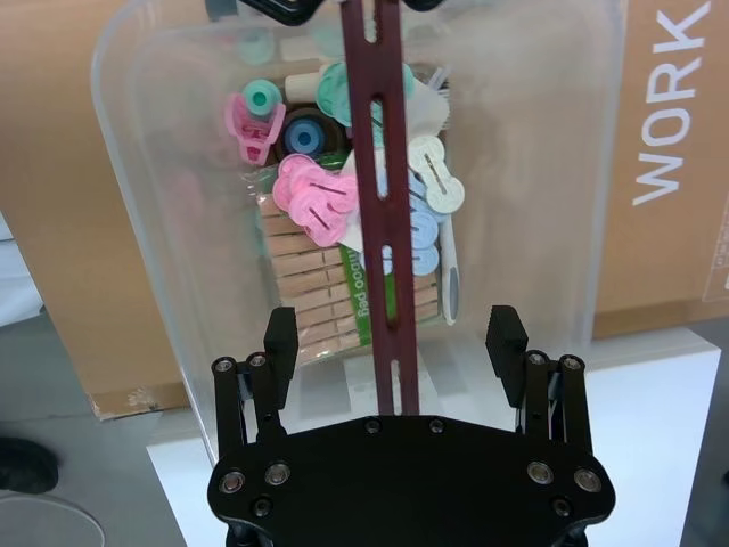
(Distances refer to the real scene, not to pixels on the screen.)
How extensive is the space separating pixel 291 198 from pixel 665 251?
32.3cm

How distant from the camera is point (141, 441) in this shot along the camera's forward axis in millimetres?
1006

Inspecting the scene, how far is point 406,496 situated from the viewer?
104 mm

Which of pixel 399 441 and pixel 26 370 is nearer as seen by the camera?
pixel 399 441

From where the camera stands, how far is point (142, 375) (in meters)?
0.379

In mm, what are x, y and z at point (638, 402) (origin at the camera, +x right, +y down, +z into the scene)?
(251, 117, 403)

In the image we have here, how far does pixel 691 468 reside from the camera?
1.440ft

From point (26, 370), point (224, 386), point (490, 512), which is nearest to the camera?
point (490, 512)

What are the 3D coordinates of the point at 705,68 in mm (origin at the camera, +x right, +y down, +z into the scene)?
(250, -150, 323)

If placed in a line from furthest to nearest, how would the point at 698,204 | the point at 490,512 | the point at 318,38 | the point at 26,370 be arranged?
the point at 26,370, the point at 698,204, the point at 318,38, the point at 490,512

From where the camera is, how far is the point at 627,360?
1.284ft

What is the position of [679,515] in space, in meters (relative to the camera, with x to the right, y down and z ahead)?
(0.332, 0.253, 0.464)

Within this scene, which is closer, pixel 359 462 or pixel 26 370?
pixel 359 462

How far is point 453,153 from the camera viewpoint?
330 mm

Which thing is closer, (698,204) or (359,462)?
(359,462)

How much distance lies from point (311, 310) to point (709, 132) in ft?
1.096

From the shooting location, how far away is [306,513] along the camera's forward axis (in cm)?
10.0

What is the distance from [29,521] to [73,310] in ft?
3.477

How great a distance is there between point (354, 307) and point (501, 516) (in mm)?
237

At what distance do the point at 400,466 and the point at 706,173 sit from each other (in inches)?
15.14

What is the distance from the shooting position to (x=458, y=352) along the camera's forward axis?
0.390 meters

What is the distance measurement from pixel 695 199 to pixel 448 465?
374 millimetres

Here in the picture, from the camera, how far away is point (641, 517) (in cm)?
46.3
